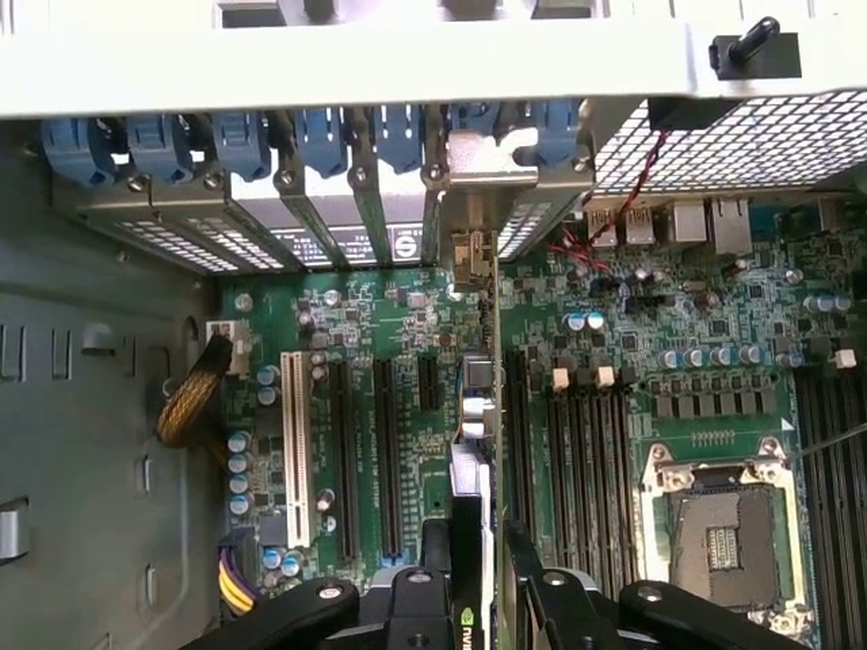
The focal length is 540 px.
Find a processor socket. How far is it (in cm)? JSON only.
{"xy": [725, 535], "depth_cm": 25.4}
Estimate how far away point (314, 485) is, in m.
0.247
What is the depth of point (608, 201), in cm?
23.3
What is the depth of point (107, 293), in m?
0.174
